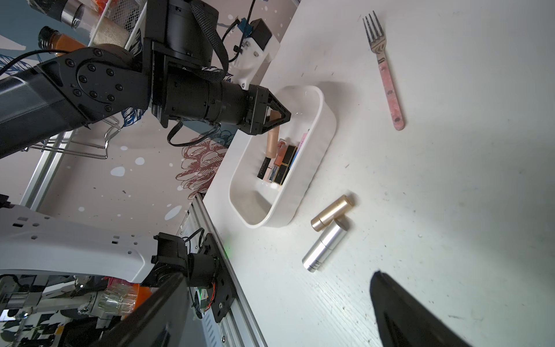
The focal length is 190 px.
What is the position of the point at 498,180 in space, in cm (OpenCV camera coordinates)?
(20.5, 0.8, 18.1)

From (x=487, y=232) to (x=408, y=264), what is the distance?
7.2 centimetres

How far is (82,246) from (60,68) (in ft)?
0.76

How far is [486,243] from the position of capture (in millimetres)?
174

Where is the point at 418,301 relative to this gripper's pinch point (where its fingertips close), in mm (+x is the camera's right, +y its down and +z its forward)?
(139, 69, 98)

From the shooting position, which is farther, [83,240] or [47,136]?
[83,240]

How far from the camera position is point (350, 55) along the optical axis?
14.74 inches

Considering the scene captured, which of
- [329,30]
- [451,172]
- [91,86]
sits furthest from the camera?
[329,30]

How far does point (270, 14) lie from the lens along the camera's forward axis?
2.111ft

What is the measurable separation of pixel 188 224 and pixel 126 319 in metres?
0.65

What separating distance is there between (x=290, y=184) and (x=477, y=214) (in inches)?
8.09

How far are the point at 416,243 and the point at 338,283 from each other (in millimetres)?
104

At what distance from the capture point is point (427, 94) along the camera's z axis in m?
0.25

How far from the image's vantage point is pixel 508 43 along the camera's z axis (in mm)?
209

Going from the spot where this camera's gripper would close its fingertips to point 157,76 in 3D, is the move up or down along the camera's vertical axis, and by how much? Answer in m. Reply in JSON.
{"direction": "up", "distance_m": 0.150}

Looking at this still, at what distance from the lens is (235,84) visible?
28.8cm

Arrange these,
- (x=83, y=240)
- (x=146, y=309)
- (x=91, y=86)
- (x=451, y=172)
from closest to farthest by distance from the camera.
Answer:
(x=146, y=309) → (x=91, y=86) → (x=451, y=172) → (x=83, y=240)

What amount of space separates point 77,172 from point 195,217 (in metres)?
0.32

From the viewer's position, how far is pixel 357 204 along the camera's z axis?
26.9 centimetres

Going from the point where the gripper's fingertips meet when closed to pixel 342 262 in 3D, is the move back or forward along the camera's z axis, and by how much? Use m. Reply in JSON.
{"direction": "forward", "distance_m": 0.163}

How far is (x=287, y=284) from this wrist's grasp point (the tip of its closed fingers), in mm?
243

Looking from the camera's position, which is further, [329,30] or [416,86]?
[329,30]

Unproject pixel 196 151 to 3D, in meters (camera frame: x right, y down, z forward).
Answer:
(-0.275, -0.063, 0.657)

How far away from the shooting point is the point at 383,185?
0.25 m

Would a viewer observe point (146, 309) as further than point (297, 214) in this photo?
No

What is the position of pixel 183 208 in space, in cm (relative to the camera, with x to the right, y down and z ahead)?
(-34.0, 12.1, 69.4)

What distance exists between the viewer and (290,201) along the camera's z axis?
0.31m
